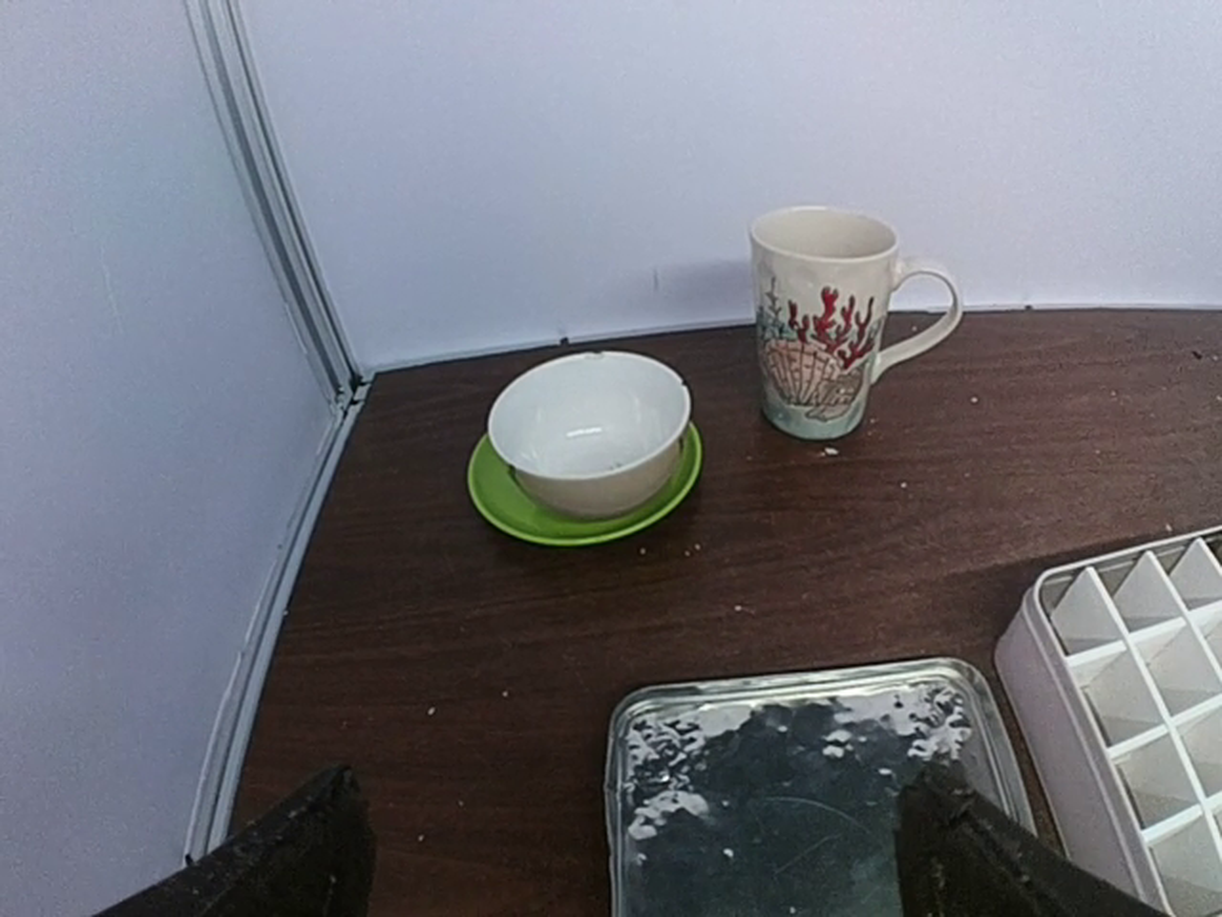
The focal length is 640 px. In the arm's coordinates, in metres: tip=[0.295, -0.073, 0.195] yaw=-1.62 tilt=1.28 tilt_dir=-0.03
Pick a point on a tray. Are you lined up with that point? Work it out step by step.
Tray: at (753, 788)
Spot straight below the gripper: below the image
Gap right in the image: about 0.040 m
Gap up in the image: about 0.071 m
Image right, in the arm's axes = (cos(yaw), sin(yaw)) = (cos(-1.62), sin(-1.62)) = (-0.049, -0.999)
Image up, in the arm's axes = (-sin(yaw), cos(yaw)) = (0.999, -0.049)
Move = gap right * image right + gap up * image up = 0.040 * (-0.049, -0.999) + 0.071 * (0.999, -0.049) = (0.069, -0.043) m
Goal = tip + move = (0.295, -0.073) + (0.069, -0.043) = (0.364, -0.116) m
Length of the move = sqrt(0.069^2 + (-0.043)^2) = 0.081 m
Lined up (within 0.02 m)? 0.081 >= 0.02, so no
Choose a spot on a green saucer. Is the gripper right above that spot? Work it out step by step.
Green saucer: at (499, 497)
Spot straight below the gripper: below the image
Gap right in the image: about -0.097 m
Gap up in the image: about 0.254 m
Image right, in the arm's axes = (cos(yaw), sin(yaw)) = (cos(-1.62), sin(-1.62)) = (-0.049, -0.999)
Image up, in the arm's axes = (-sin(yaw), cos(yaw)) = (0.999, -0.049)
Move = gap right * image right + gap up * image up = -0.097 * (-0.049, -0.999) + 0.254 * (0.999, -0.049) = (0.258, 0.084) m
Goal = tip + move = (0.295, -0.073) + (0.258, 0.084) = (0.553, 0.011) m
Length of the move = sqrt(0.258^2 + 0.084^2) = 0.271 m
Lined up (within 0.02 m)? 0.271 >= 0.02, so no
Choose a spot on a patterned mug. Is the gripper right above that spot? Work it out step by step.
Patterned mug: at (829, 268)
Spot straight below the gripper: below the image
Gap right in the image: about 0.107 m
Gap up in the image: about 0.293 m
Image right, in the arm's axes = (cos(yaw), sin(yaw)) = (cos(-1.62), sin(-1.62)) = (-0.049, -0.999)
Image up, in the arm's axes = (-sin(yaw), cos(yaw)) = (0.999, -0.049)
Move = gap right * image right + gap up * image up = 0.107 * (-0.049, -0.999) + 0.293 * (0.999, -0.049) = (0.287, -0.121) m
Goal = tip + move = (0.295, -0.073) + (0.287, -0.121) = (0.582, -0.194) m
Length of the move = sqrt(0.287^2 + (-0.121)^2) = 0.311 m
Lined up (within 0.02 m)? 0.311 >= 0.02, so no
